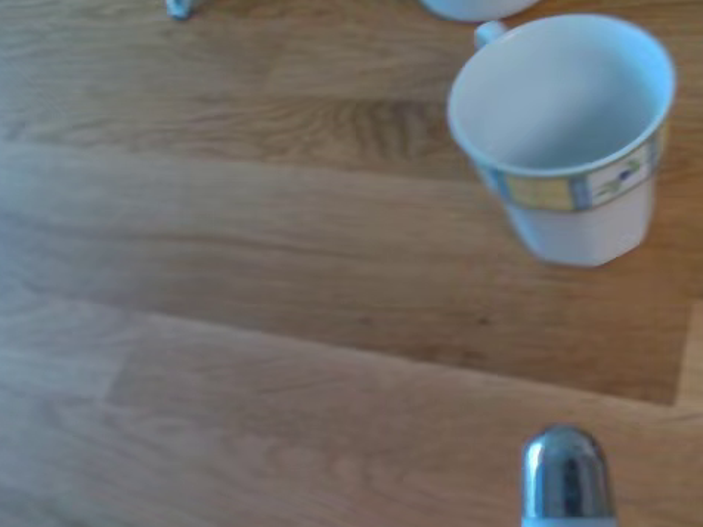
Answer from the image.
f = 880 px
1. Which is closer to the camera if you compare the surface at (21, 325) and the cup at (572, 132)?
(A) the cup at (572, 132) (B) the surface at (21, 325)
(A)
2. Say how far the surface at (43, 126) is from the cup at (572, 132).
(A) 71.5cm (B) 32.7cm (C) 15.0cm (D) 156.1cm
(B)
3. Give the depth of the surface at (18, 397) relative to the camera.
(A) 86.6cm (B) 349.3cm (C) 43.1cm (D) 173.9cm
(C)
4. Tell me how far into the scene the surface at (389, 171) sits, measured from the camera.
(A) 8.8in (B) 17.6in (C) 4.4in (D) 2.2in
(B)
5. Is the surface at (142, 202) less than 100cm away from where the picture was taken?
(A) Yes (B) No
(A)
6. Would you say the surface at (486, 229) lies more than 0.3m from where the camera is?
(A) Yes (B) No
(A)
